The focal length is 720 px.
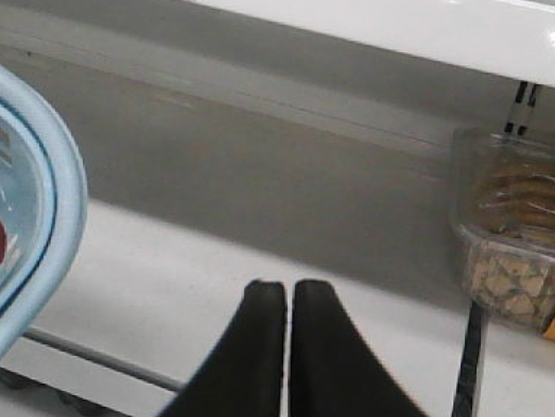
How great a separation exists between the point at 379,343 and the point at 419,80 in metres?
0.265

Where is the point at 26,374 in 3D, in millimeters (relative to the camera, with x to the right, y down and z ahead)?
(-170, 112, 505)

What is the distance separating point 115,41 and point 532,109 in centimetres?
42.7

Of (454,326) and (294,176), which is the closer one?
(454,326)

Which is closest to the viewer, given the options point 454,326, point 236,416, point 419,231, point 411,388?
point 236,416

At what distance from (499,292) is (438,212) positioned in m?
0.134

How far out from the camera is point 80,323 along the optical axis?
0.511m

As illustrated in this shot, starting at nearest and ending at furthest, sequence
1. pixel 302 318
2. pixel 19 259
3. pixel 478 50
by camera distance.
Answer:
1. pixel 302 318
2. pixel 19 259
3. pixel 478 50

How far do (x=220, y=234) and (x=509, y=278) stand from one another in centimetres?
23.0

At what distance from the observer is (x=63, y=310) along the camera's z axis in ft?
1.706

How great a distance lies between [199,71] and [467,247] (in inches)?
14.09

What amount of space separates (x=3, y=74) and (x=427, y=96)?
0.496m

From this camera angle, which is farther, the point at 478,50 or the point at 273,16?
the point at 273,16

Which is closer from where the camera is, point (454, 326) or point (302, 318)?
point (302, 318)

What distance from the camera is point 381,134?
0.704 metres

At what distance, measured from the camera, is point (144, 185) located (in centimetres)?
64.0

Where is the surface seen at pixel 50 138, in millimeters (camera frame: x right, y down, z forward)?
(-70, -22, 222)

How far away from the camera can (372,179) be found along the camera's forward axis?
671mm

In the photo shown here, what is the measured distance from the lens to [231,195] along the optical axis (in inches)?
25.09

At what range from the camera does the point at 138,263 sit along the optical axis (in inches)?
22.15

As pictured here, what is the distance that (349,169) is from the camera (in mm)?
680

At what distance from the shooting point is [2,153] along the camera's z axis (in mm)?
260

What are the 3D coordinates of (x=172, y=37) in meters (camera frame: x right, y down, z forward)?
(-0.108, -0.176, 0.727)
